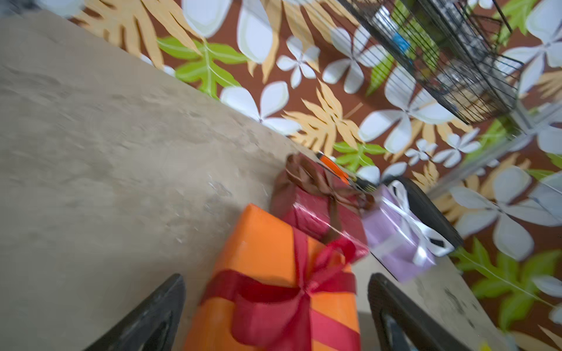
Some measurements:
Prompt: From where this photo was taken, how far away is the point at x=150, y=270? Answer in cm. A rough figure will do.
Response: Depth: 19 cm.

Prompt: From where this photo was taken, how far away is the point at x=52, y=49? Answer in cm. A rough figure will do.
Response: Depth: 29 cm.

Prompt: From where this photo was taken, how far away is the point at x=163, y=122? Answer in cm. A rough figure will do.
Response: Depth: 32 cm.

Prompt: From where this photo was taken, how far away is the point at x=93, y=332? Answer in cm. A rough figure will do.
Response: Depth: 15 cm.

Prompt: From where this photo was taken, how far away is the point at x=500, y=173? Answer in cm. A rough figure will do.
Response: Depth: 65 cm.

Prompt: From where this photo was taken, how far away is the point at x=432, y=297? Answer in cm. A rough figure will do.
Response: Depth: 43 cm.

